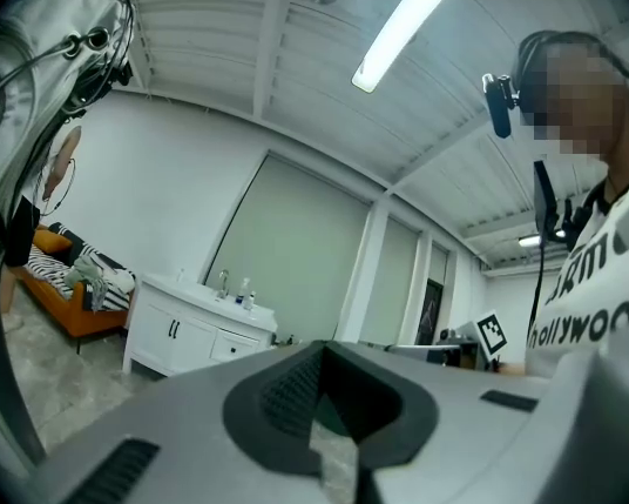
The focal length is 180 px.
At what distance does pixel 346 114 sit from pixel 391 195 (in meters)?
1.222

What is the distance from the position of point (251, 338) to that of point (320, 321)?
984 mm

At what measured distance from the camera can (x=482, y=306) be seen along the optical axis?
8.719ft

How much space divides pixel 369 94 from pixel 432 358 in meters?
1.985

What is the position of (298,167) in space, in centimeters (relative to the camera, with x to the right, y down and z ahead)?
(-20.7, -106.8, 211.6)

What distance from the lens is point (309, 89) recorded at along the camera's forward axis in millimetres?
1408

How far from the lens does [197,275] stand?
1.474 meters

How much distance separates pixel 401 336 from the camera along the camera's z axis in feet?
7.016

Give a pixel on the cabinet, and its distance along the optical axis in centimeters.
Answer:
[193, 329], 100.2 centimeters

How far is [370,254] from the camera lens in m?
2.056

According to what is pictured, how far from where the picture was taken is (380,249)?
2108 millimetres

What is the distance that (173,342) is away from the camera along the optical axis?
37.18 inches

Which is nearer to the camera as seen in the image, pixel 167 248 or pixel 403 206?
pixel 167 248

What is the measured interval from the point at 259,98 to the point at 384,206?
6.422 ft

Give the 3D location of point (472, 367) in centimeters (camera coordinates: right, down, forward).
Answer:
(21.8, 16.2, 16.7)

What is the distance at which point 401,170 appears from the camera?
197.6 cm

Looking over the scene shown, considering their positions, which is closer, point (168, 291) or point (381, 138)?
point (168, 291)

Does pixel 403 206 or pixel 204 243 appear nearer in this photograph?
pixel 204 243
